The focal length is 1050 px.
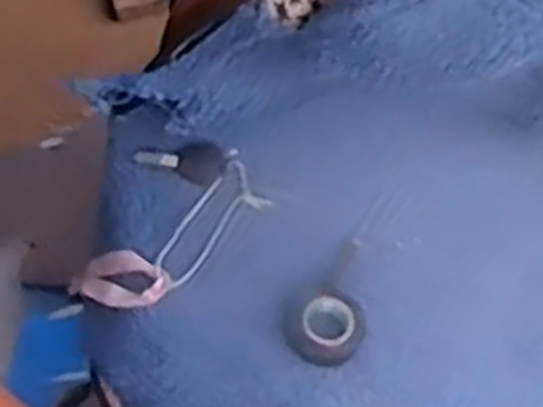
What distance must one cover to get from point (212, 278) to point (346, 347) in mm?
115

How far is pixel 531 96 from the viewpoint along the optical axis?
2.559ft

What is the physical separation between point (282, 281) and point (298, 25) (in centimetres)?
20.5

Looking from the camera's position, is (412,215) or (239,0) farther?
(412,215)

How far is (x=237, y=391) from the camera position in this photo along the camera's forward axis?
82.0 cm

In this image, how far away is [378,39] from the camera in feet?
2.34

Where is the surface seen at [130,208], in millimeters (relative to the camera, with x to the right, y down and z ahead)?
(-112, 4, 833)

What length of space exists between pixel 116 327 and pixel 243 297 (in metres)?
0.10

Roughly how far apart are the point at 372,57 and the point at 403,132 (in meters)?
0.13

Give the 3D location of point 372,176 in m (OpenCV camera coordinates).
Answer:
(0.078, -0.021, 0.842)

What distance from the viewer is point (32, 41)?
4.768ft

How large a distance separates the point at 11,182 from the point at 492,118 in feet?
1.96

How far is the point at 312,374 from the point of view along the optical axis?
0.82m

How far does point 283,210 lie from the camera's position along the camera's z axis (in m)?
0.84

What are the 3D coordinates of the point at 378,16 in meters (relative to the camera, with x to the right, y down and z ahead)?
(0.068, -0.121, 0.696)

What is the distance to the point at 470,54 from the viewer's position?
27.89 inches

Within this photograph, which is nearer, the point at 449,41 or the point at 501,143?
the point at 449,41

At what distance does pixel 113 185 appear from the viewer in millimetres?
841

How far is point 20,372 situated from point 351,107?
50.2 centimetres

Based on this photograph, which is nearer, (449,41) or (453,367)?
(449,41)

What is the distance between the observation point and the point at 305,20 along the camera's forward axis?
2.448 feet
